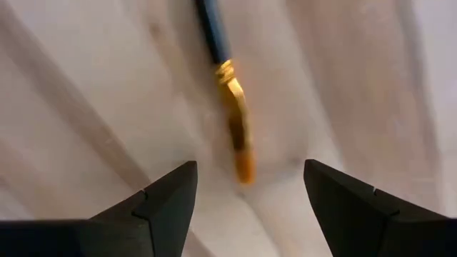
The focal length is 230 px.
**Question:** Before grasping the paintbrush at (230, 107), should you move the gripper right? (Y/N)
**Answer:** N

